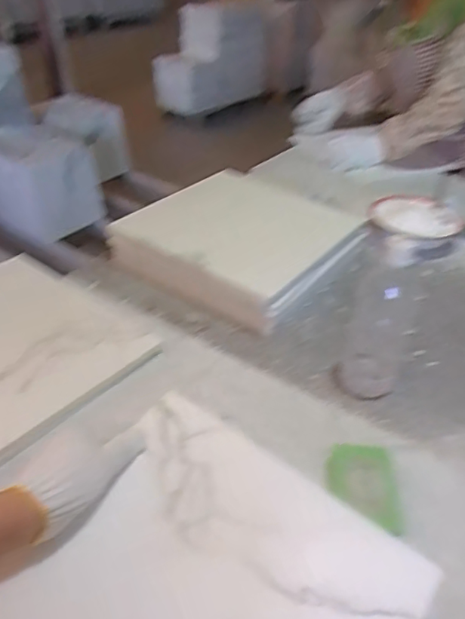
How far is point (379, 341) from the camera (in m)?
0.71
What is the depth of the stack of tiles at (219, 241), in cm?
86.8
